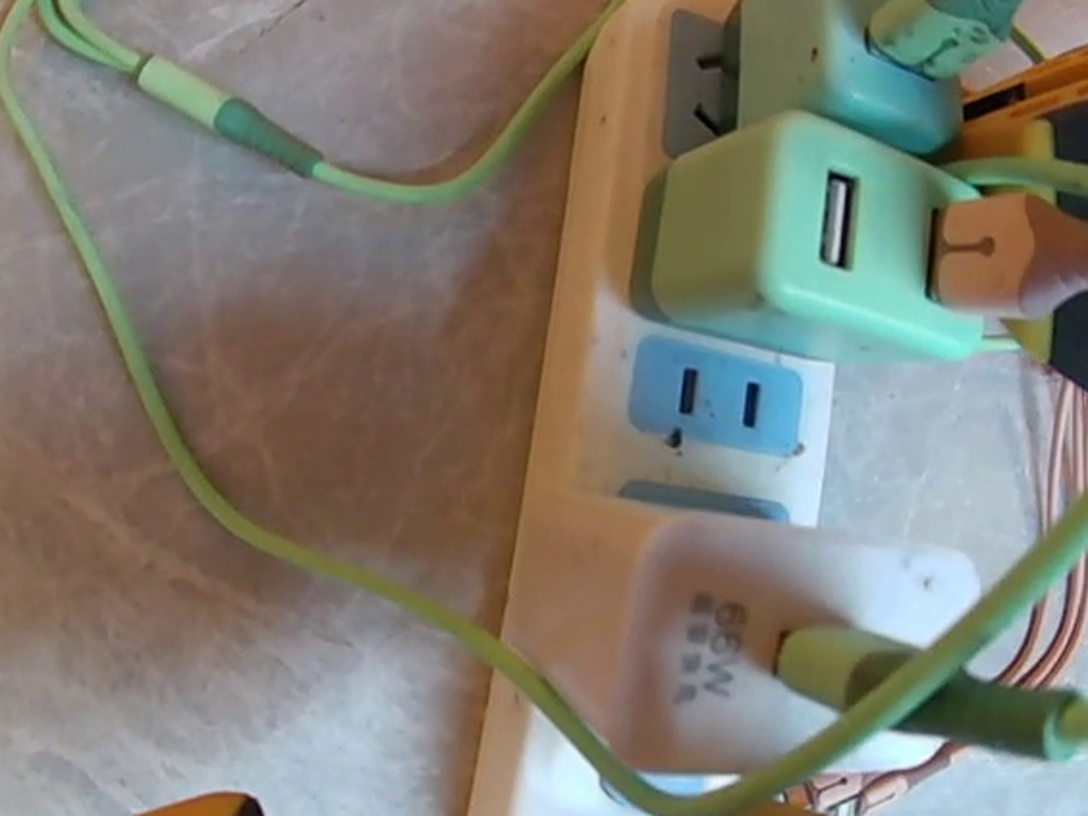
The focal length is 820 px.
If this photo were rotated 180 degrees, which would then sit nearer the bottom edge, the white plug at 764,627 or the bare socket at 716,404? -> the bare socket
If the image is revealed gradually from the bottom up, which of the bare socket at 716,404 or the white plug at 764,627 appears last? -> the bare socket
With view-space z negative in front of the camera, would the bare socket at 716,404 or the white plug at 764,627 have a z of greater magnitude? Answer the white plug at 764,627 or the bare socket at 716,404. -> the bare socket
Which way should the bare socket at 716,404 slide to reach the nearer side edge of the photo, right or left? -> right
